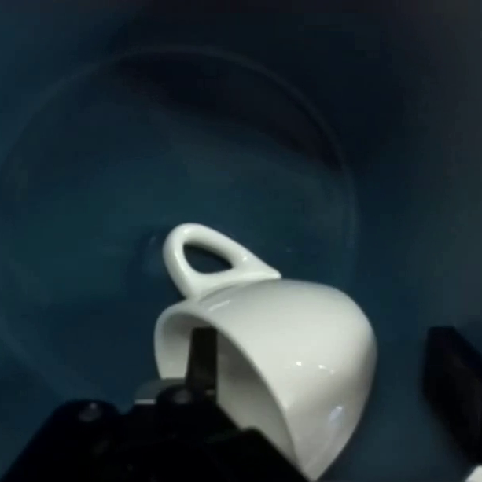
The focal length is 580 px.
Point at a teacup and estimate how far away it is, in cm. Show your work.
Location: (318, 339)
Edges: (173, 281), (362, 410)
Apparent size = √((362 − 173)² + (410 − 281)²) = 229 px
True size ≈ 6.6 cm
Distance = focal length × true size ÷ apparent size = 580 × 6.6 ÷ 229 = 16.7 cm
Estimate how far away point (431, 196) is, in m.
0.167
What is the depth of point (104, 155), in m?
0.166
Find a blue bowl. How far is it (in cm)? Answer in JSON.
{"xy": [67, 158], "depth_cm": 16.3}
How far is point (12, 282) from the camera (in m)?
0.172
